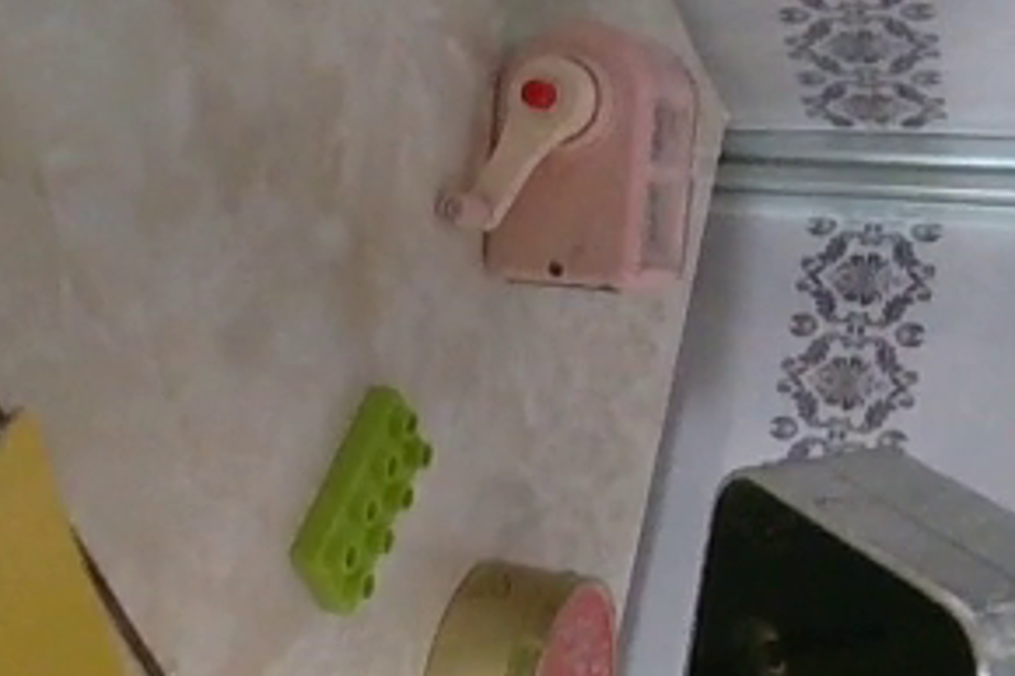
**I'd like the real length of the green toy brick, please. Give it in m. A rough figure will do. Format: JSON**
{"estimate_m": 0.06}

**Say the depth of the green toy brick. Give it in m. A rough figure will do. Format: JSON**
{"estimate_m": 0.40}

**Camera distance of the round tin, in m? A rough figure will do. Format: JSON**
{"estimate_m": 0.47}

